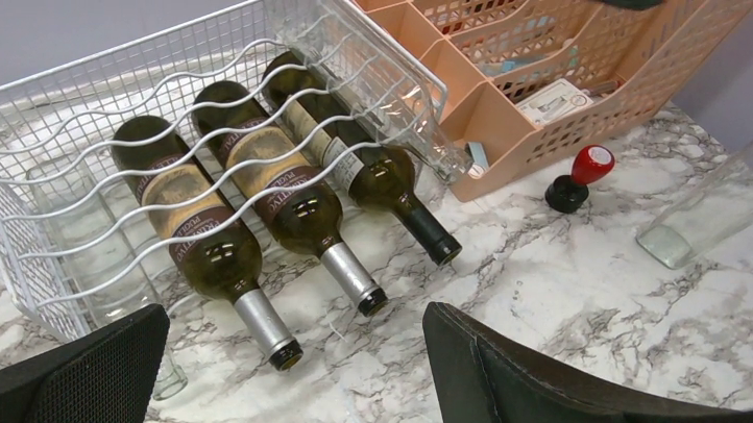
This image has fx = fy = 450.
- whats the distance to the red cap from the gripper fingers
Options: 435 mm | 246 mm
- 435 mm
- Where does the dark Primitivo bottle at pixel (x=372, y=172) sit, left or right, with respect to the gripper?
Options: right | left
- right
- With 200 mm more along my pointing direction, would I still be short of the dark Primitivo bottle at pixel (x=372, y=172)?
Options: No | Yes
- Yes
